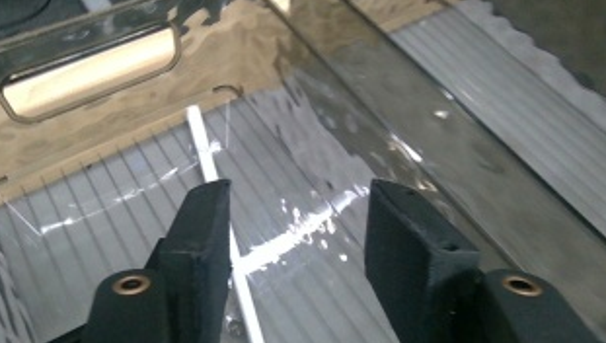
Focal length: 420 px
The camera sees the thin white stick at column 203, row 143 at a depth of 231 mm.
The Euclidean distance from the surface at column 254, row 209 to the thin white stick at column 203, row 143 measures 49 mm.
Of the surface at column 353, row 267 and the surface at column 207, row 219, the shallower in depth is the surface at column 207, row 219.
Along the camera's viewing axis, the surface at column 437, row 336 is 77 mm out.
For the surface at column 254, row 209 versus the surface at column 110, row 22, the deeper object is the surface at column 254, row 209.
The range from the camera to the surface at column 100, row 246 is 192 mm.
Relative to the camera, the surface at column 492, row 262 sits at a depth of 132 mm.
